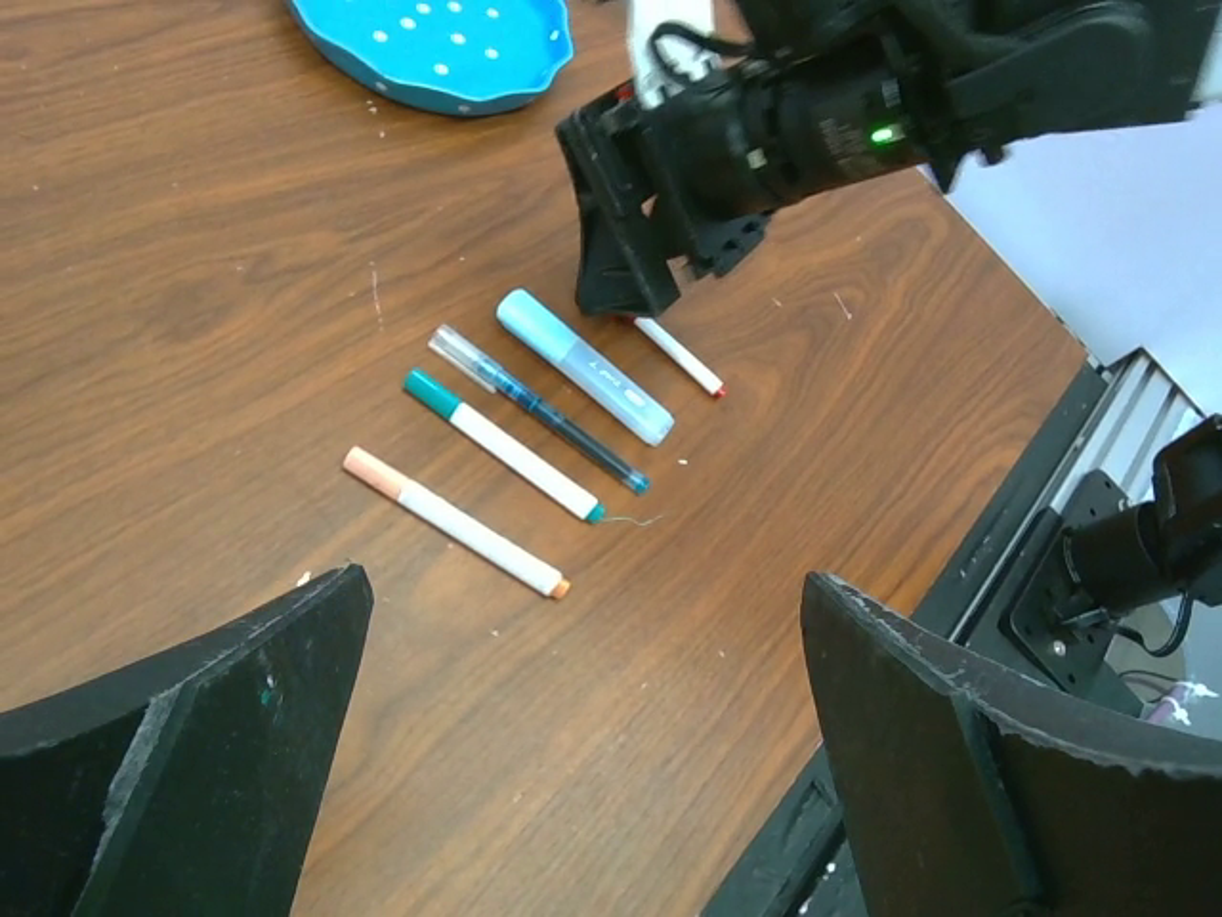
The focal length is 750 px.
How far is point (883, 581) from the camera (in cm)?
45.7
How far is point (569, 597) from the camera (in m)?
0.37
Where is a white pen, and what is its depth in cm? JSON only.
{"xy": [363, 467], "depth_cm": 34.9}
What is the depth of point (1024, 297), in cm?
66.8
